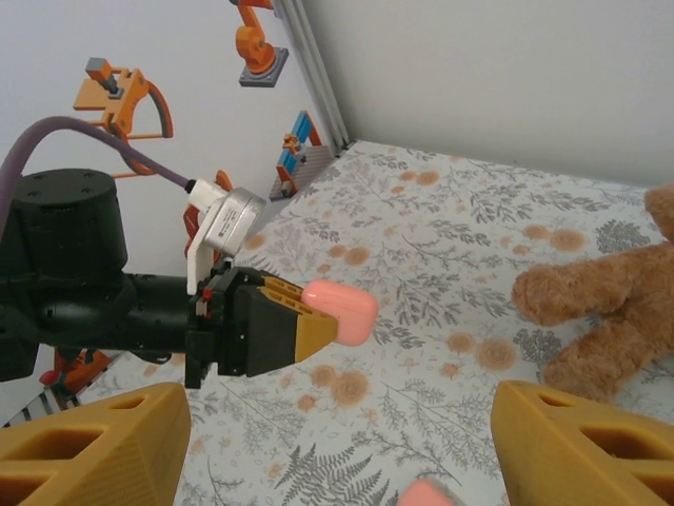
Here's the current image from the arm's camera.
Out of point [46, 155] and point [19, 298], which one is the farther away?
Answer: Point [46, 155].
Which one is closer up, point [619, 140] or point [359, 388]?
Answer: Point [359, 388].
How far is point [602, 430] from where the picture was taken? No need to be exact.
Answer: 7 cm.
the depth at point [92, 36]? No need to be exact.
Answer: 58 cm.
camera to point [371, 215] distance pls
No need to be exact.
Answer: 71 cm.
